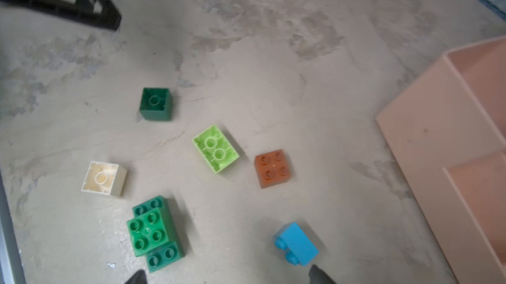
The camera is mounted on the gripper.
1. To get to the light blue brick at x=297, y=244, what vertical direction in the photo does the lime brick at x=215, y=148 need to move in?
down
2. Which way, left or right, should the light blue brick at x=297, y=244 be dragged across the image to reach the lime brick at x=215, y=148?
left
3. Is the width of the lime brick at x=215, y=148 shorter than 0.02 m?
No
